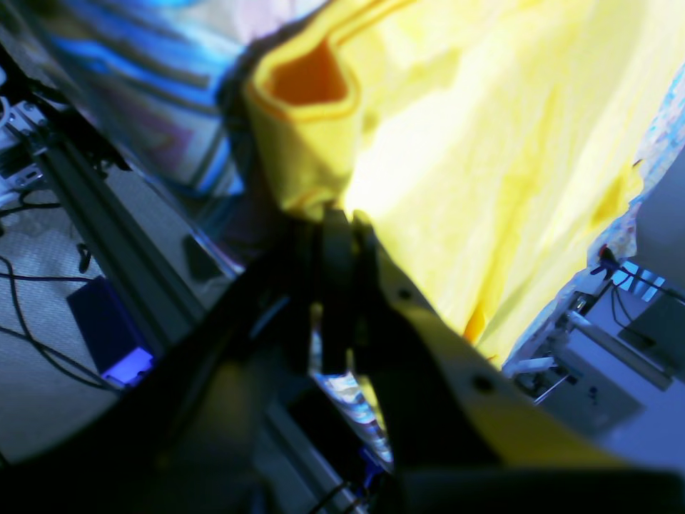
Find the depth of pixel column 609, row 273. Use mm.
Depth: 1053 mm.
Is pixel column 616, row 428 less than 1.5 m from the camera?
no
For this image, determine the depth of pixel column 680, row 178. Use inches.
Around 32.5 in.
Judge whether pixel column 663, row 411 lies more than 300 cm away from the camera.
no
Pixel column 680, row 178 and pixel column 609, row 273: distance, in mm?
roughly 309 mm
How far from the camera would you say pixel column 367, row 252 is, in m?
0.103 m, roughly.
